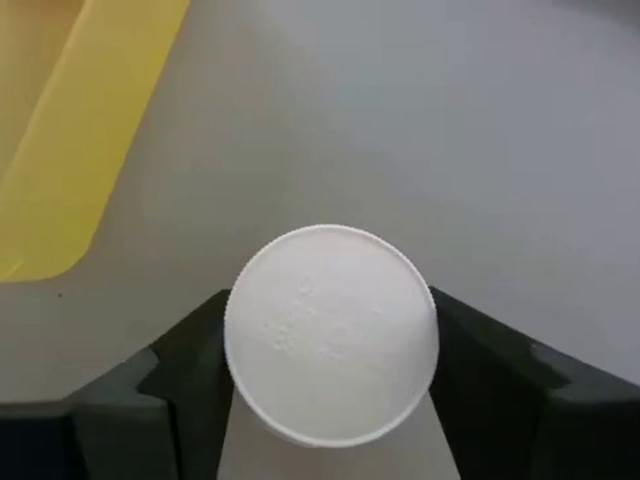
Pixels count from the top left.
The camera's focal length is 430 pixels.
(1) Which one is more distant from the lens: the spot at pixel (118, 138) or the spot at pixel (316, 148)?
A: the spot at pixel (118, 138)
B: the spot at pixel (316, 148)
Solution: B
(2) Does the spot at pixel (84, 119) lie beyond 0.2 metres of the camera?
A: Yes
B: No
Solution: B
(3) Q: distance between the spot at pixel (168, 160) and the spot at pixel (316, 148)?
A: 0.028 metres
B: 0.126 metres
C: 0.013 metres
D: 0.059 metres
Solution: D
